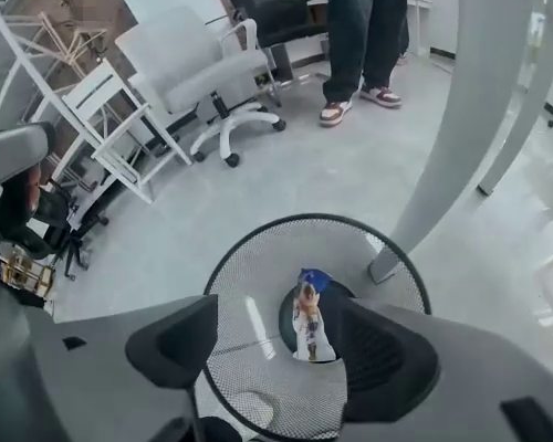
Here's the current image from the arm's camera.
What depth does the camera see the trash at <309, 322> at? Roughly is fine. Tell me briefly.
The estimated depth of the trash at <309, 322> from the camera is 0.31 m.
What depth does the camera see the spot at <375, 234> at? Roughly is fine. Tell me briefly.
The estimated depth of the spot at <375, 234> from the camera is 0.17 m.
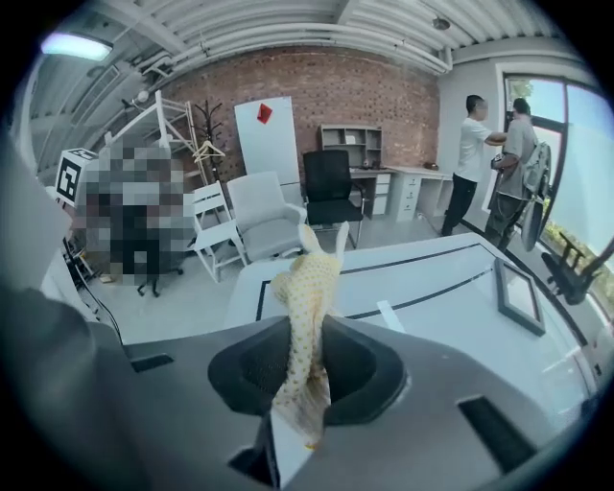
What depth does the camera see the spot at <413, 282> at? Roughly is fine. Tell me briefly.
The estimated depth of the spot at <413, 282> from the camera is 0.19 m.
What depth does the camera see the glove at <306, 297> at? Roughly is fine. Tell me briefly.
The estimated depth of the glove at <306, 297> from the camera is 0.10 m.
